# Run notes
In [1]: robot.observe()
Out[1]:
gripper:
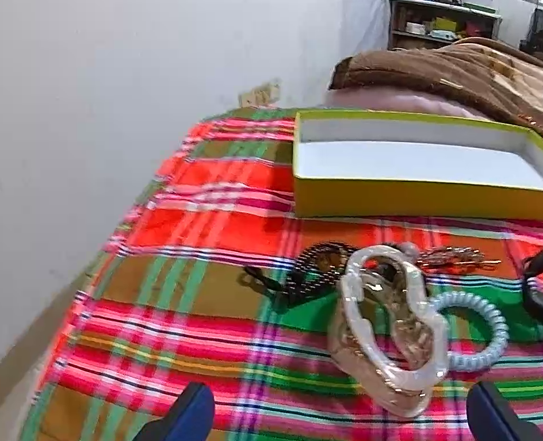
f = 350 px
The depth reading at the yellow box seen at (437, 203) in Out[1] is 25.2 centimeters.
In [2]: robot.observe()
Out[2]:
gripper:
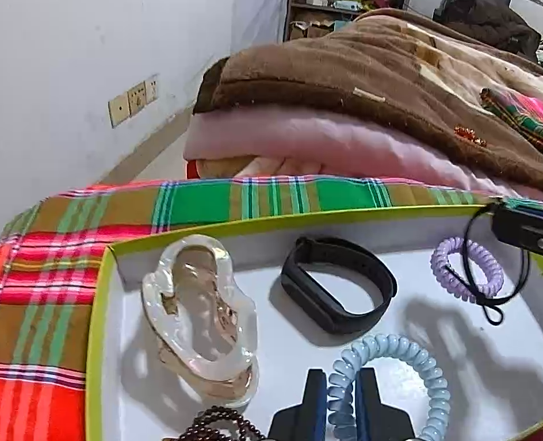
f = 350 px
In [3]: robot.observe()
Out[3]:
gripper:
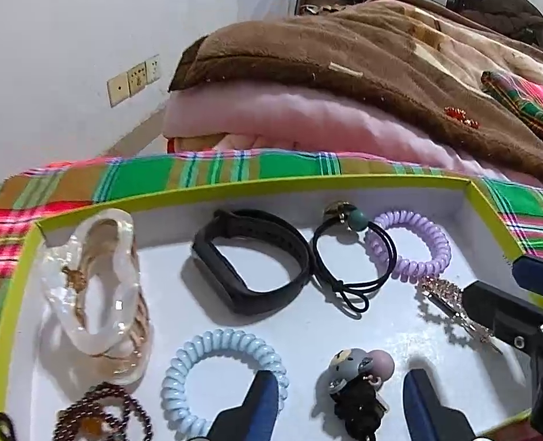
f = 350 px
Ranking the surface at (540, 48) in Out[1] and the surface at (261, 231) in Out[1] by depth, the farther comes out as the surface at (540, 48) in Out[1].
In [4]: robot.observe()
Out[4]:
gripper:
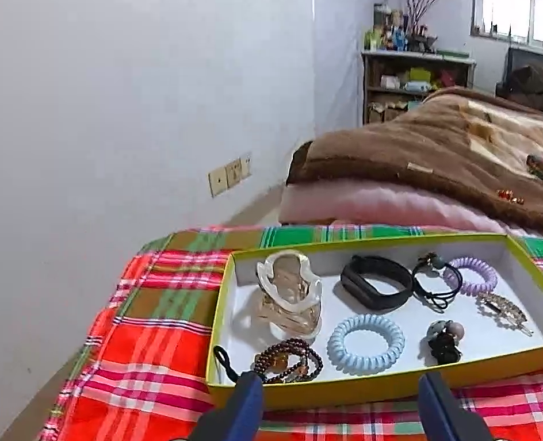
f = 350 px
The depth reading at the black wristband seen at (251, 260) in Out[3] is 19.7 centimeters.
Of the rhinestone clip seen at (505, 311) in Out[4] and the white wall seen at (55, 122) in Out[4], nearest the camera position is the rhinestone clip.
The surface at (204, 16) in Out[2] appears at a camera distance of 127.7 centimeters.
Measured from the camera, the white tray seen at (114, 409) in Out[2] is 14.1 centimeters away.
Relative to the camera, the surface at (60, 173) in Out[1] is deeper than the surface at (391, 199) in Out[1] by 52.4 centimeters.
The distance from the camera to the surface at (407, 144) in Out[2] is 39.7 centimeters.
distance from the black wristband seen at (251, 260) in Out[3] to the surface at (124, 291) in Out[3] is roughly 7.9 centimeters
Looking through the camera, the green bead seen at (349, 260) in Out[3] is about 19.7 centimeters away.
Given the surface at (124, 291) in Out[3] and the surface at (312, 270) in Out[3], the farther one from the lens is the surface at (312, 270) in Out[3].
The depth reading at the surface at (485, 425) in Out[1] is 7.4 centimeters.
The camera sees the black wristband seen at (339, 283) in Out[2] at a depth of 20.8 centimeters.
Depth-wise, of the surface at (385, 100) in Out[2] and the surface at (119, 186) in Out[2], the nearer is the surface at (119, 186) in Out[2].
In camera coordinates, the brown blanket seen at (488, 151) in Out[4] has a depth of 67.1 centimeters.
